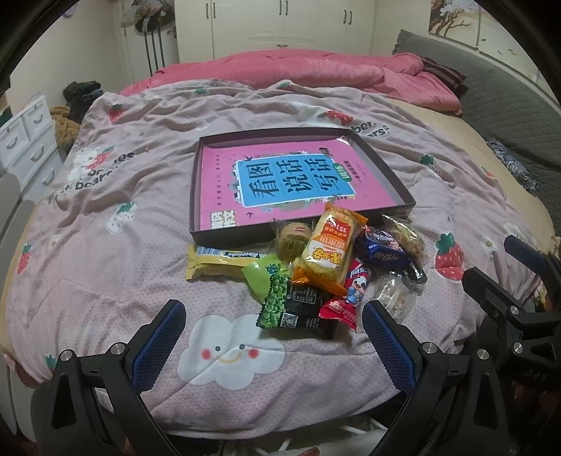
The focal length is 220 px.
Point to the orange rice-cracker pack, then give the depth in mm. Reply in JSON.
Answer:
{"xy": [329, 253], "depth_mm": 184}

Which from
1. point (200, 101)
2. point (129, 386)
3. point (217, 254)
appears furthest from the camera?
point (200, 101)

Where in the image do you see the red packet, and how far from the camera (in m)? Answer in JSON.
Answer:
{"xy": [346, 298], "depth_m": 0.178}

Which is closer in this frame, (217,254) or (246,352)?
(246,352)

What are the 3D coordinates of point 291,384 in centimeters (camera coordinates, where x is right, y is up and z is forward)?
(1.4, -13.0, 16.4)

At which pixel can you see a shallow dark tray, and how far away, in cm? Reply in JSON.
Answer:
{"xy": [386, 171], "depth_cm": 31.6}

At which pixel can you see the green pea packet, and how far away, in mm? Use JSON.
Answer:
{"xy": [276, 301], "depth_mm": 186}

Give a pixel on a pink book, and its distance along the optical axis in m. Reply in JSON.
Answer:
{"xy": [280, 182], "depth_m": 0.311}

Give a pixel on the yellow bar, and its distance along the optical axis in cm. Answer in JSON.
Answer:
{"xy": [220, 264], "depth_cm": 20.9}

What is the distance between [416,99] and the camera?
77.1 centimetres

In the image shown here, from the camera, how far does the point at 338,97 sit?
54.3 cm

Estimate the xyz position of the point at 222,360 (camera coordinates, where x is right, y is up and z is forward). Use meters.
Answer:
(-0.048, -0.109, 0.171)

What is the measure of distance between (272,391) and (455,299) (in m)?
0.235

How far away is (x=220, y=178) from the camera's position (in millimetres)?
314

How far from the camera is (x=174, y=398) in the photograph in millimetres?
147

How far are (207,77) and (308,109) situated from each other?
0.393 m

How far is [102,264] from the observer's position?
21.3 centimetres

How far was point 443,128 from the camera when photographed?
61.6 centimetres

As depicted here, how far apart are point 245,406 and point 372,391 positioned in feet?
0.400

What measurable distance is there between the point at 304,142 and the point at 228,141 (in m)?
0.146

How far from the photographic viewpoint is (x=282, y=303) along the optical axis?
0.600 ft

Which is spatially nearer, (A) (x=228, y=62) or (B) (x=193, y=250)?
(B) (x=193, y=250)

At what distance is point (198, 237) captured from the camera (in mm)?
221
